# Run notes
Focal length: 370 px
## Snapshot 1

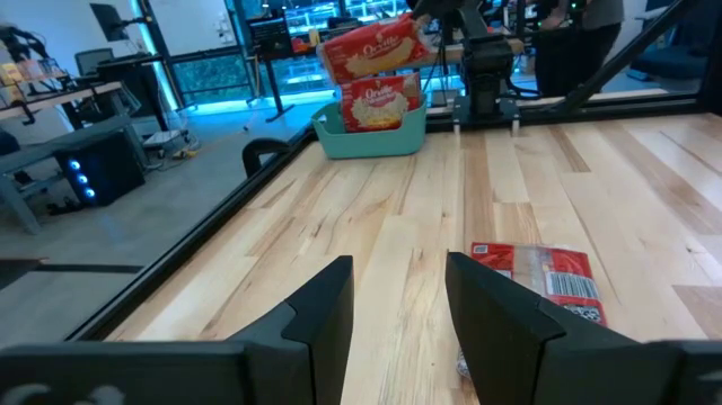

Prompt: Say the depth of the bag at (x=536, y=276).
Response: 1.0 ft

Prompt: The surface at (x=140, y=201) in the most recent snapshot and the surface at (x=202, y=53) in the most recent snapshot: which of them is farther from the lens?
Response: The surface at (x=202, y=53) in the most recent snapshot

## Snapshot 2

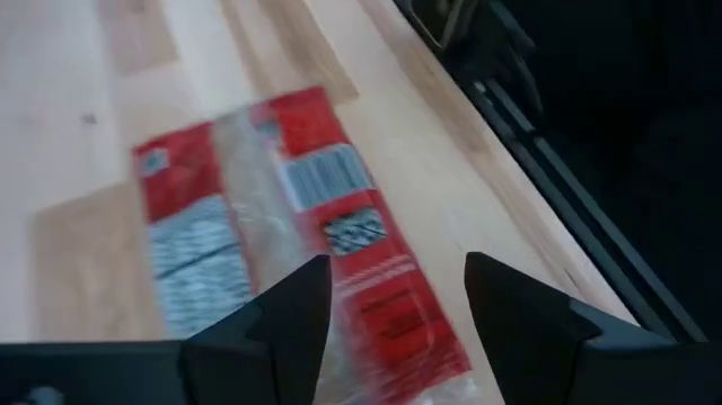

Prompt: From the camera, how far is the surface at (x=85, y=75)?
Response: 0.7 ft

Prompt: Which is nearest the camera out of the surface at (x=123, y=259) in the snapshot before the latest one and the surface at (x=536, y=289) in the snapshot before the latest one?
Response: The surface at (x=536, y=289) in the snapshot before the latest one

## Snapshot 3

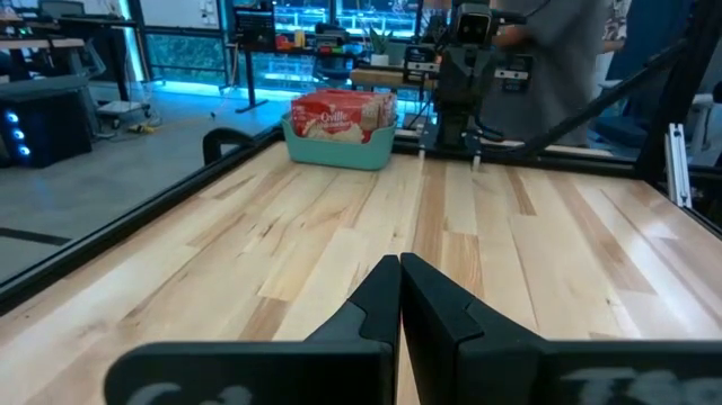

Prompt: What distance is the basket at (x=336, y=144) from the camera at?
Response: 2.1 ft

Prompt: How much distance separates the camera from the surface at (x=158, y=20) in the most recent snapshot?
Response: 15.5 ft

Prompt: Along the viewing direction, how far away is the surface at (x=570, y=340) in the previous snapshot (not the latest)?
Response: 0.2 ft

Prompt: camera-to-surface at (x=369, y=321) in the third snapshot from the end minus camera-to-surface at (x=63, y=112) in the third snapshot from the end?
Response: -10.5 ft

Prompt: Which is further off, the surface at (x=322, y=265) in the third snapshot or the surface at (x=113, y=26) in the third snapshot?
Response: The surface at (x=113, y=26) in the third snapshot

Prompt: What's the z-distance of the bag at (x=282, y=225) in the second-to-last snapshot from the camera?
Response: 0.6 ft

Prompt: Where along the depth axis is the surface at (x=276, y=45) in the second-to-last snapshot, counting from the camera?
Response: 0.8 ft

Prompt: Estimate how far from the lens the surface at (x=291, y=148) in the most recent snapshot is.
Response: 2.2 ft

